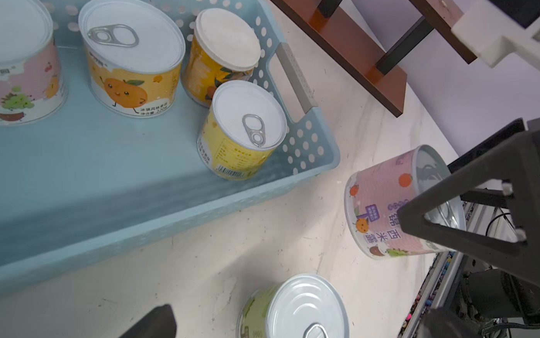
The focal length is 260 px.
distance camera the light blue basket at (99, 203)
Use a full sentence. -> Along the camera's viewing axis, the light blue basket at (99, 203) is 0.228 metres out.
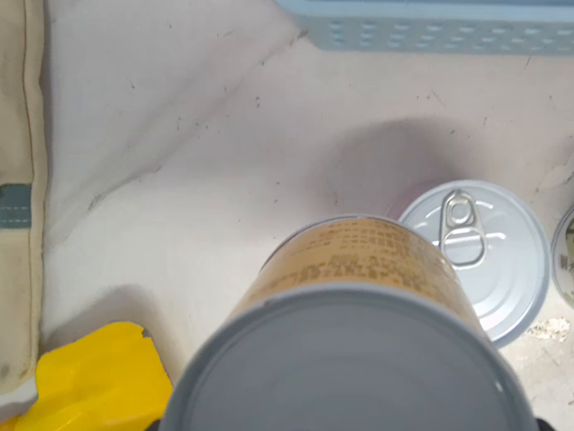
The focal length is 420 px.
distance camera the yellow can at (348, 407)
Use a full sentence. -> Along the camera's viewing axis, the yellow can at (348, 407) is 0.080 metres out.
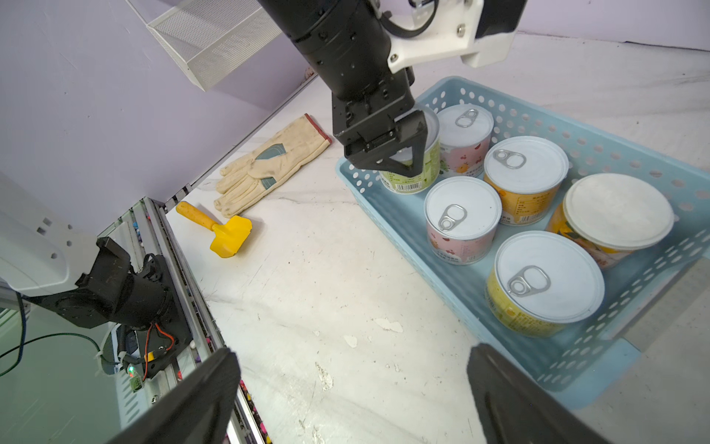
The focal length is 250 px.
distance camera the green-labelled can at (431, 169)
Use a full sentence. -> Along the camera's viewing axis, the green-labelled can at (431, 169) is 0.281 metres out.
